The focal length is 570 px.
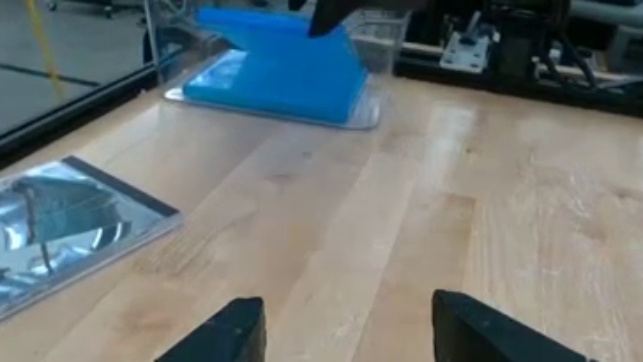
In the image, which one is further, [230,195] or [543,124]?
[543,124]

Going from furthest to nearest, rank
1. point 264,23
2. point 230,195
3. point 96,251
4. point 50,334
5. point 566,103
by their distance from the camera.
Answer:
point 566,103 > point 264,23 > point 230,195 > point 96,251 > point 50,334

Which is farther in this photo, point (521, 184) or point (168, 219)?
point (521, 184)

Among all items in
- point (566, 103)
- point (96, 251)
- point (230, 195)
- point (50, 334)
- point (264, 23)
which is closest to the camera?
point (50, 334)

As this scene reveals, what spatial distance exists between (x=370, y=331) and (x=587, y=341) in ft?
0.39

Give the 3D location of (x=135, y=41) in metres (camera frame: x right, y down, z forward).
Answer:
(-1.192, -0.887, 3.629)

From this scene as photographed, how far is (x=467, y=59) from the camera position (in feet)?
2.43

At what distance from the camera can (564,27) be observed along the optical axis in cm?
67.8

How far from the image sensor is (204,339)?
0.266 ft

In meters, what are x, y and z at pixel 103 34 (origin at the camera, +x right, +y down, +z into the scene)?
(-1.418, -0.948, 3.678)

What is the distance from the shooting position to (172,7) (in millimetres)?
570

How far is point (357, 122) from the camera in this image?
0.56 meters

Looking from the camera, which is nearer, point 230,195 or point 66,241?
point 66,241

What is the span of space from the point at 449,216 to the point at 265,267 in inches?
5.98

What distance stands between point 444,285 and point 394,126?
9.99 inches

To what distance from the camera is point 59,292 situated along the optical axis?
30.4cm

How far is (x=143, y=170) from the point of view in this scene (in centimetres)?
44.6

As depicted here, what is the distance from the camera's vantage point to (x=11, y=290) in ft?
0.97

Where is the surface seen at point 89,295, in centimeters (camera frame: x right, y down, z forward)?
(-12.7, 6.3, 30.3)

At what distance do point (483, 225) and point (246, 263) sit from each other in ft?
0.58

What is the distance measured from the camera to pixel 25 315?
284mm

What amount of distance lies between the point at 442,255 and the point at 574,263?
0.09 meters

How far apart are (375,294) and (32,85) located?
295.5cm
